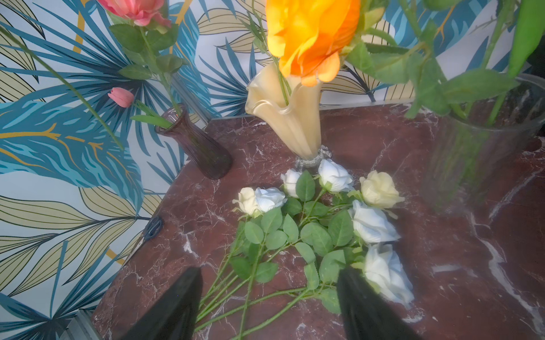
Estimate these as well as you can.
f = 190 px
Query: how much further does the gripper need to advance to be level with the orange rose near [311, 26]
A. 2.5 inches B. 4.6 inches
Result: A
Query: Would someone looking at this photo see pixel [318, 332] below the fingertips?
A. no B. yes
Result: B
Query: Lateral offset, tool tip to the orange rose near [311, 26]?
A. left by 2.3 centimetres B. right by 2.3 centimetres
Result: B
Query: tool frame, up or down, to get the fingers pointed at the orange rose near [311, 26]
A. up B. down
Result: A
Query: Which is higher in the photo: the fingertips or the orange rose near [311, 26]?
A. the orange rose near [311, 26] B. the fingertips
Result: A
